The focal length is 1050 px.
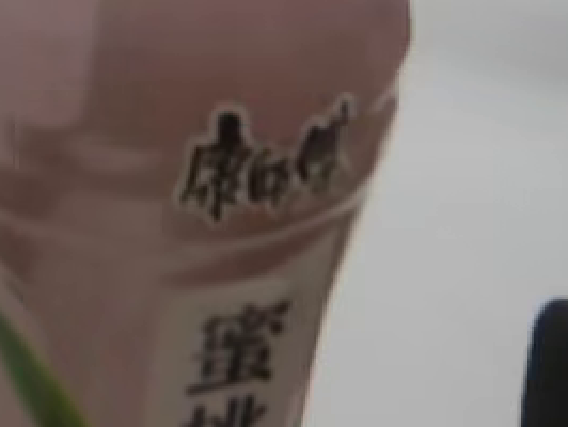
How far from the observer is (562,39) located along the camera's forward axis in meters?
0.462

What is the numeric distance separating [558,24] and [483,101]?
90 mm

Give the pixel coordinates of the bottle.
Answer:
(154,216)

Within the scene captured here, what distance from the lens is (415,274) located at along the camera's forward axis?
0.315m

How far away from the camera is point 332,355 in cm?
28.2

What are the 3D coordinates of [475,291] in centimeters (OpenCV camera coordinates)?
(5.4, 2.1, 31.7)

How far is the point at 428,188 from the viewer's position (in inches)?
13.82

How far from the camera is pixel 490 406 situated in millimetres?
283

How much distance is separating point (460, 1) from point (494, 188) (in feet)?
0.460

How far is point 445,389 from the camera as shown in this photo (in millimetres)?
282

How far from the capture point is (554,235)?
1.149 ft

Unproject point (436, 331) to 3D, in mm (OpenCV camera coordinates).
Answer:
(40, 31, 298)

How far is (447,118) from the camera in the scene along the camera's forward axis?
389 mm
